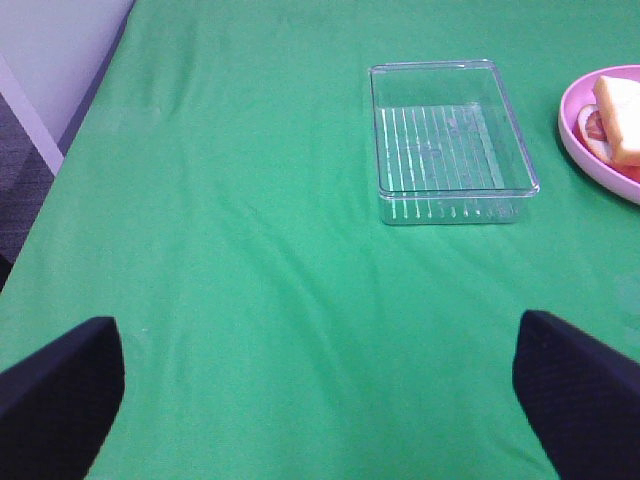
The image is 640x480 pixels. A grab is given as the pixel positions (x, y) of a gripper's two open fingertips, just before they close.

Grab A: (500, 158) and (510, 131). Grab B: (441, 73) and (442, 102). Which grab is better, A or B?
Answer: B

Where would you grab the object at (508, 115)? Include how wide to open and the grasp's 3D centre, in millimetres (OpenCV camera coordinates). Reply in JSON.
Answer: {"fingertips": [[358, 166], [394, 164]], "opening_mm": 36, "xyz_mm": [59, -53, 495]}

